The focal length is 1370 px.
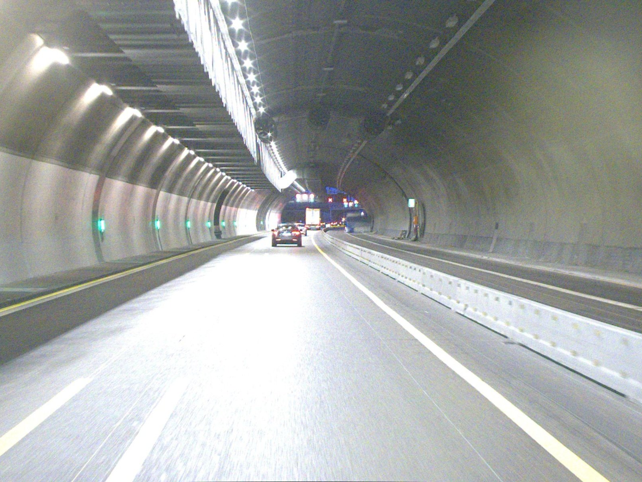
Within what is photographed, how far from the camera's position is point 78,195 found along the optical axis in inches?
1603

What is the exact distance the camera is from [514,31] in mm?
39982

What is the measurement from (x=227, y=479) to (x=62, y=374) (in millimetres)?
5912

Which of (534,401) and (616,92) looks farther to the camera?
(616,92)

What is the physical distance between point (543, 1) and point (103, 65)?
11.3m

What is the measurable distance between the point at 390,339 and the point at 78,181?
2354 cm

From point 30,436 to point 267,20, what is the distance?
33.2 meters

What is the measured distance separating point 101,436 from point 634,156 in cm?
3293

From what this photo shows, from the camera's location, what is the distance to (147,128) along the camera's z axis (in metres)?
48.1

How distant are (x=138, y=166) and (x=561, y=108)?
16.4 meters

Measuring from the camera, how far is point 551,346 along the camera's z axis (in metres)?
15.6

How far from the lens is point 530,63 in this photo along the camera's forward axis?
43060 millimetres

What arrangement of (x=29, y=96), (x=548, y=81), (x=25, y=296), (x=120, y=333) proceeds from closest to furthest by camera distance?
(x=120, y=333)
(x=25, y=296)
(x=29, y=96)
(x=548, y=81)

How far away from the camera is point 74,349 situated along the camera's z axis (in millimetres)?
16563

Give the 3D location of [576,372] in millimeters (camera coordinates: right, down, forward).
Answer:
(2644, 1346, 14272)

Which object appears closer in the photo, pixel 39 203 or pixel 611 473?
pixel 611 473

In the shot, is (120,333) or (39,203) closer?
(120,333)

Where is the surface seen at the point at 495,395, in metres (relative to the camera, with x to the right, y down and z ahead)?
(1.55, 1.37, 12.27)

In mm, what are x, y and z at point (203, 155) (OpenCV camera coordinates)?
(-6190, -4478, 72329)

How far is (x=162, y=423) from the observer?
1046cm

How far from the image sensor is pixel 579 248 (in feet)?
164

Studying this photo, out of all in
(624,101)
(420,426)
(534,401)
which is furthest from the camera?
(624,101)

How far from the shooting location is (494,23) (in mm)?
40087
